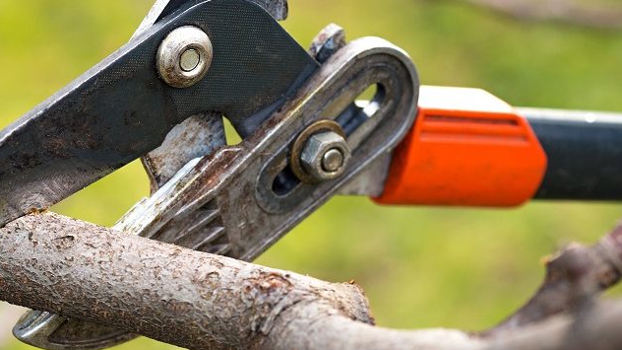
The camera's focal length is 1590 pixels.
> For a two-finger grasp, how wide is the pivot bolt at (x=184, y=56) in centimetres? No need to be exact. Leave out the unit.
2
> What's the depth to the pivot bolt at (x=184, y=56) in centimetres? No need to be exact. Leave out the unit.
47
